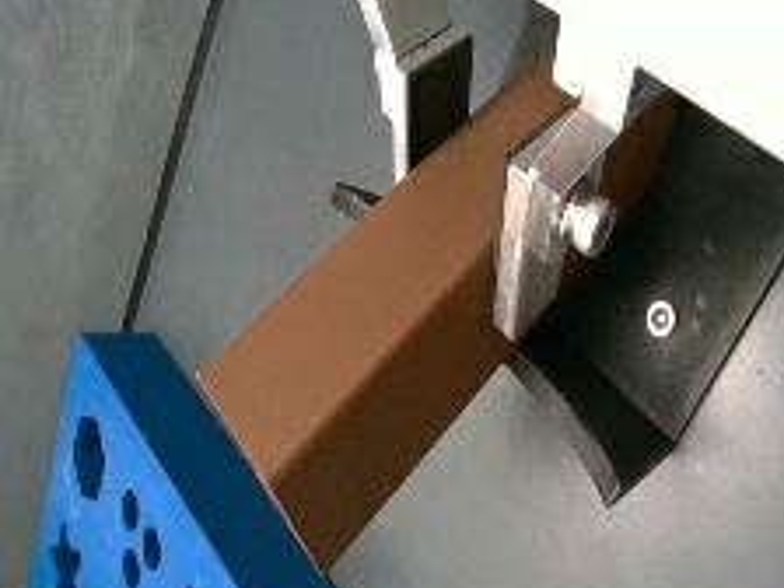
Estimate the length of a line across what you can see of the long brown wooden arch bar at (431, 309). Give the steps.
Real size ≈ 5.2 cm
Edge pixels: (355, 233), (491, 369)
Size in pixels = √((491 - 355)² + (369 - 233)²) = 192 px
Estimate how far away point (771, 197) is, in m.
0.175
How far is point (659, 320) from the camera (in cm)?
19.3
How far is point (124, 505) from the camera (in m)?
0.325
